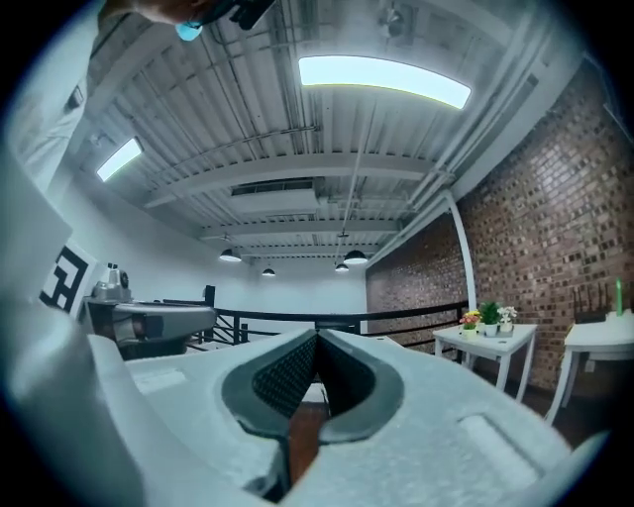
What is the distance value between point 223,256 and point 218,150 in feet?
7.648

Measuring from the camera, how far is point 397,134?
143.0cm

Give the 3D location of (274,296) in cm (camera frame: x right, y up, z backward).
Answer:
(-166.6, -157.2, -548.9)

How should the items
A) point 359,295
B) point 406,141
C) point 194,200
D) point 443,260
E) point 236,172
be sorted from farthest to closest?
point 359,295
point 194,200
point 443,260
point 236,172
point 406,141

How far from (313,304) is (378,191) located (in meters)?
4.404

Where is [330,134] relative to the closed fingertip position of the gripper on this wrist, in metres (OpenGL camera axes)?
(0.150, 1.523, -1.415)

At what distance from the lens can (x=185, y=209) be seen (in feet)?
9.212

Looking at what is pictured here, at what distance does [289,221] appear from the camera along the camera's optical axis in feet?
12.007

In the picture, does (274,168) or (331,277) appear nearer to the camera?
(274,168)

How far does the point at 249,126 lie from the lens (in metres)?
1.344

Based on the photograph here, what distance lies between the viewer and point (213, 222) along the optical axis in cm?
355.7

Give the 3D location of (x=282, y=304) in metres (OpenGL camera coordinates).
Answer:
(-1.353, -1.860, -5.441)

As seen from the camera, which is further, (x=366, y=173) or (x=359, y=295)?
(x=359, y=295)

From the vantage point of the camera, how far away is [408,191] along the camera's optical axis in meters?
2.422

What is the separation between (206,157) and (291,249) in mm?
3698

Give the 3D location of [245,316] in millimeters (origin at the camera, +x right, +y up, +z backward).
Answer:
(-853, -710, -1574)

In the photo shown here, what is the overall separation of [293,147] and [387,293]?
15.037 ft

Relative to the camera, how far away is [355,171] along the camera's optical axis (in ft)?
5.351

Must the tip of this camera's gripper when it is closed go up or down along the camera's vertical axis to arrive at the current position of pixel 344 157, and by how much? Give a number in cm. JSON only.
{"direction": "up", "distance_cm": 133.3}

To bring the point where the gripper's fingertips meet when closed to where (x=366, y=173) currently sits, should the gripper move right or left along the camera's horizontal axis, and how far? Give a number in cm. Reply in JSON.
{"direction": "right", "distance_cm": 63.2}

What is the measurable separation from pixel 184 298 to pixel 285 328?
12.285 ft

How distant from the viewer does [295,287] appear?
18.403 ft

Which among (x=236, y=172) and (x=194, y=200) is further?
(x=194, y=200)

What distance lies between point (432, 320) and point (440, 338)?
1.551m

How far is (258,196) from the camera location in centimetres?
216.2

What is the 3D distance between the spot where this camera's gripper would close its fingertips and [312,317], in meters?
1.566

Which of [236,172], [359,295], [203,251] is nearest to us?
[236,172]
